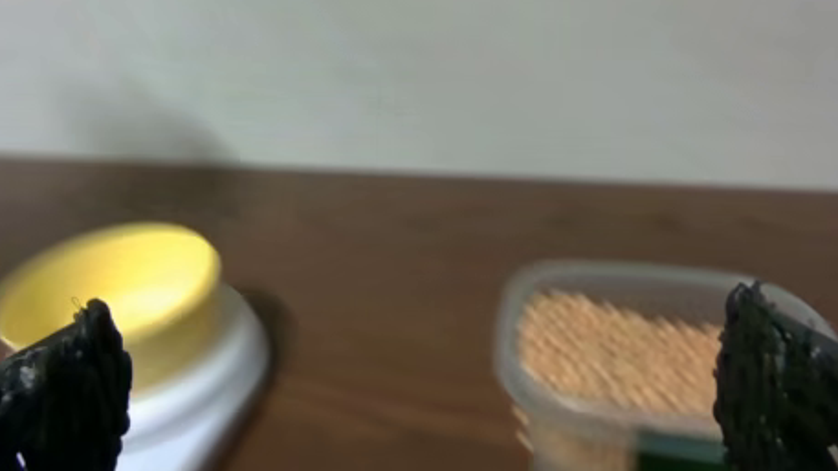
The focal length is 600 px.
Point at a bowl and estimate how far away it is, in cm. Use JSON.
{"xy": [145, 264], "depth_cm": 38.9}
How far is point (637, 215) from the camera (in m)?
0.532
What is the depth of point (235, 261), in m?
0.512
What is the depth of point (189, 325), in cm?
32.7
